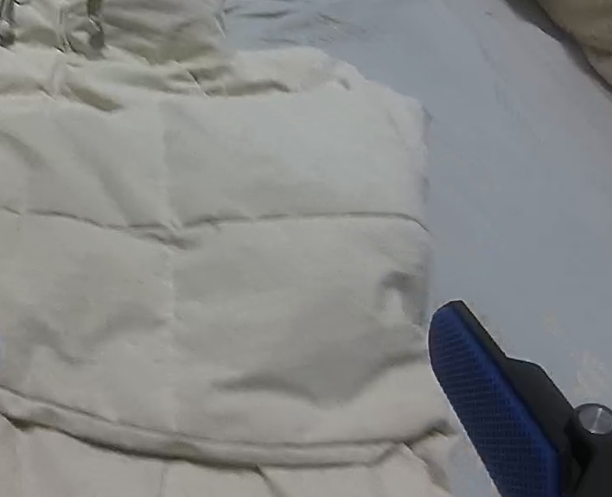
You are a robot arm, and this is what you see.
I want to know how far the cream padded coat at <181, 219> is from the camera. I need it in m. I'd say 0.247 meters.
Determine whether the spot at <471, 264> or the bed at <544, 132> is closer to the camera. It's the spot at <471, 264>.
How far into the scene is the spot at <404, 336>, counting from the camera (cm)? I'd estimate 23.3 centimeters.
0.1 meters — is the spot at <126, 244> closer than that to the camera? no
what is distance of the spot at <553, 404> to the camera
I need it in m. 0.081 meters from the camera.
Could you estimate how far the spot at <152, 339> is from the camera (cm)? Close to 21.5 centimeters.
